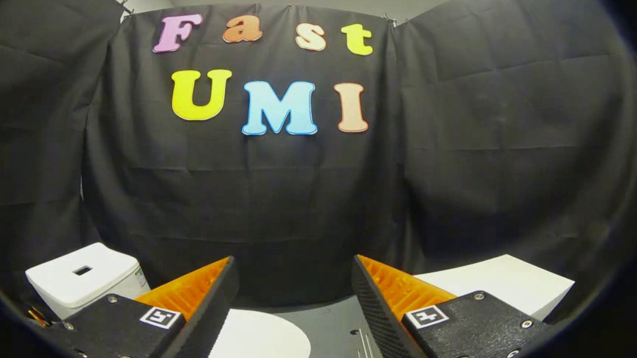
> Is the spot at pixel (x=375, y=54) less than 180 centimetres away from where the picture was taken?
Yep
> depth from camera for the spot at pixel (x=234, y=9)
Use cm. Digits only.
102.4
> Depth to the spot at pixel (x=321, y=213), please. Use cm. Digits only.
120.3
> What distance separates the spot at pixel (x=392, y=191) from the camera? Use cm. Digits only.
122.2
